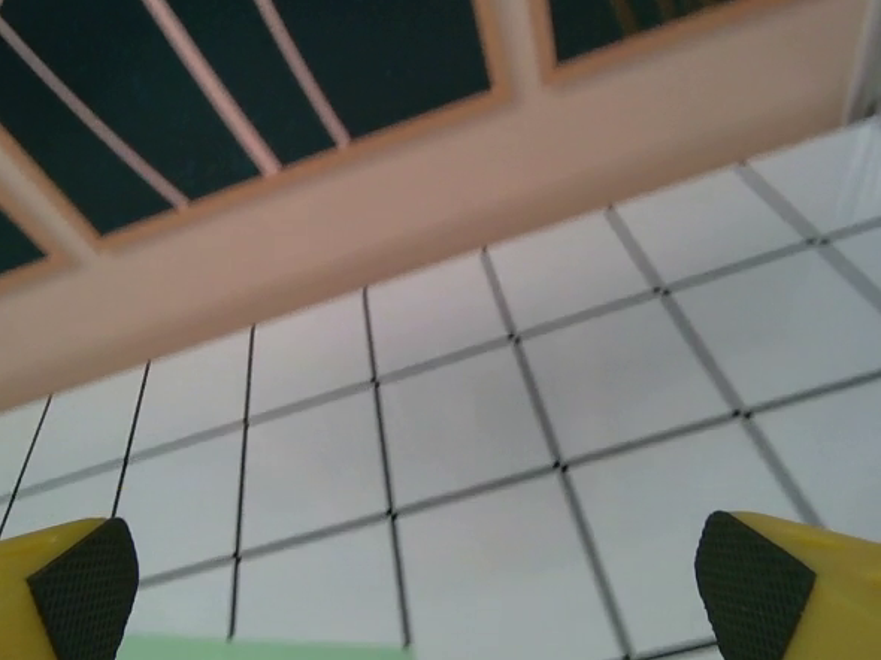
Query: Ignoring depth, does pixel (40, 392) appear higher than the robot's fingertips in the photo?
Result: Yes
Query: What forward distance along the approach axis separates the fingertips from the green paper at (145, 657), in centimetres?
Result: 14.5cm
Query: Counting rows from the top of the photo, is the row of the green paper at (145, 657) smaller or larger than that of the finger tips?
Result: Larger
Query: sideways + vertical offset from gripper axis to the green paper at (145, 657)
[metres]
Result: Left: 0.148m; down: 0.242m
